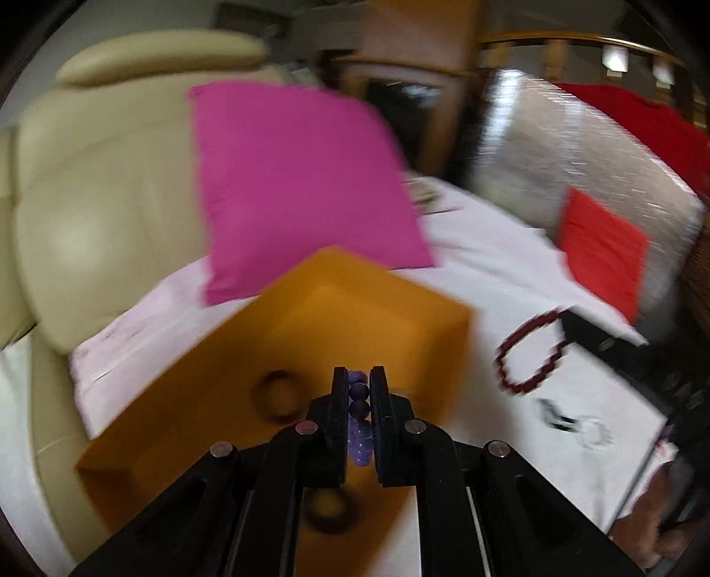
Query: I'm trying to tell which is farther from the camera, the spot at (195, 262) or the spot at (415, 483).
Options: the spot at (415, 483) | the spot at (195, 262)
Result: the spot at (195, 262)
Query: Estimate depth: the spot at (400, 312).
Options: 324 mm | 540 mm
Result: 324 mm
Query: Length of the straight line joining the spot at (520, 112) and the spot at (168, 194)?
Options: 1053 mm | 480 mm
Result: 1053 mm
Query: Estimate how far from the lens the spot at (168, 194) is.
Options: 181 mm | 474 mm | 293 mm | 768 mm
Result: 293 mm
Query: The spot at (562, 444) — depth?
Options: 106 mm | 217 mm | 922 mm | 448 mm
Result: 217 mm
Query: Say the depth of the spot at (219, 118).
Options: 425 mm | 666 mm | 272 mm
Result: 272 mm
